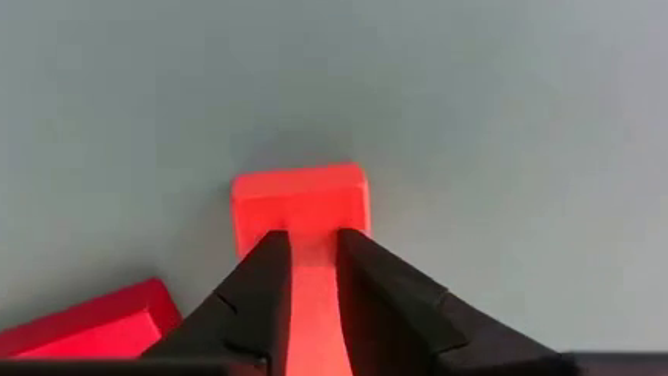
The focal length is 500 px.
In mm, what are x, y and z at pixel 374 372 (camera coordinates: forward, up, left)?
(83, -30, -6)

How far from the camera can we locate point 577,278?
5.06 inches

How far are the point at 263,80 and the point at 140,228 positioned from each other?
0.144 feet

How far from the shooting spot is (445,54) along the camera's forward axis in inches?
4.12

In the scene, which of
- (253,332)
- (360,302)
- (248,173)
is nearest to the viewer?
(253,332)

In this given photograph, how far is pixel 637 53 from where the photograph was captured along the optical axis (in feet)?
0.360

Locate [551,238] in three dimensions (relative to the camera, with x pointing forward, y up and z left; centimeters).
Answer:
(12.4, -1.2, -5.0)

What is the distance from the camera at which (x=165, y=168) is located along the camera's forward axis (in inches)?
4.16

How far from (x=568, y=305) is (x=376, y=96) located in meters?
0.073

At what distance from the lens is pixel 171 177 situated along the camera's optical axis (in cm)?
10.7

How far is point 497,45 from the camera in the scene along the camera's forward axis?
0.105m

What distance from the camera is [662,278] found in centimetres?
13.1

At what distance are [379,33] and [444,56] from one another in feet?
0.047

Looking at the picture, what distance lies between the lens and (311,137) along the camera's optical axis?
107 mm

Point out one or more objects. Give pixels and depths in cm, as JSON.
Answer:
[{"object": "small red block", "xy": [302, 199], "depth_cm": 9.8}]

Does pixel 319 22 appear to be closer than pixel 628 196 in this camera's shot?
Yes

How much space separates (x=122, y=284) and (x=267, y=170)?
0.045m

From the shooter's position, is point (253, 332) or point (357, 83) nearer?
point (253, 332)
